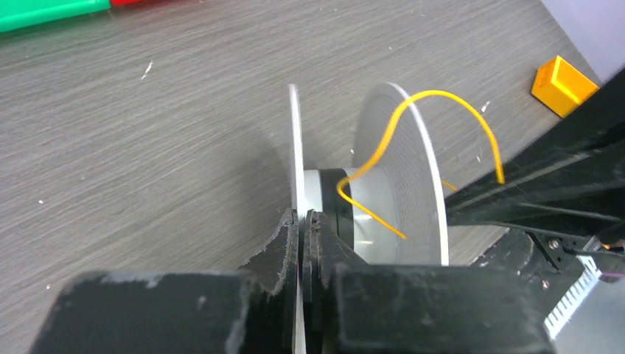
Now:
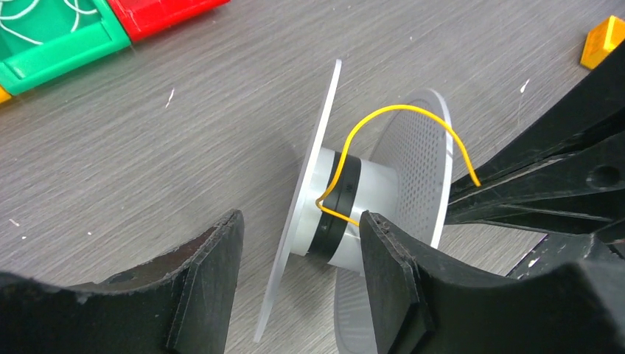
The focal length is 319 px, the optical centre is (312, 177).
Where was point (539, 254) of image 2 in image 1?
[488, 259]
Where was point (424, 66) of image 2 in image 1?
[400, 75]
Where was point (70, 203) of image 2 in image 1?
[20, 167]
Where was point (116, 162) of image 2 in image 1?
[80, 129]
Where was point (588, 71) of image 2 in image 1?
[537, 101]
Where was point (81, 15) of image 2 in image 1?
out of view
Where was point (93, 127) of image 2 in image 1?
[56, 88]
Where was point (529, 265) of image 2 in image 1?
[479, 268]
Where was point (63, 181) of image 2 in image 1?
[15, 142]
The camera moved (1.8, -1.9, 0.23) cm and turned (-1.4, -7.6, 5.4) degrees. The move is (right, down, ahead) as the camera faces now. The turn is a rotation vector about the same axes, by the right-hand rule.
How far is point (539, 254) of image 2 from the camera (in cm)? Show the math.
In image 1: (488, 259)
Lens distortion: small
Corrected for the turn = (488, 259) rotated by (1.4, 7.6, -5.4) degrees = (554, 237)
Shift in y = 237 - 254 = -17 px
Pixels from centre = 237 - 177 = 60 px
Depth = (focal length * move down - pixels from centre * move ahead) / shift = (319 * (-1.9) - 60 * 0.23) / (-17) = (-606.1 - 13.8) / (-17) = -619.9 / (-17) = 36.5 cm
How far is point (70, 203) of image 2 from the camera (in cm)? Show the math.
In image 1: (20, 167)
Lens distortion: small
Corrected for the turn = (20, 167) rotated by (1.4, 7.6, -5.4) degrees = (90, 183)
Shift in x = 90 - 70 = 20 px
Pixels from centre = 90 - 312 = -222 px
Depth = (focal length * move right - pixels from centre * move ahead) / shift = (319 * 1.8 - (-222) * 0.23) / 20 = (574.2 - (-51.06)) / 20 = 625.26 / 20 = 31.3 cm
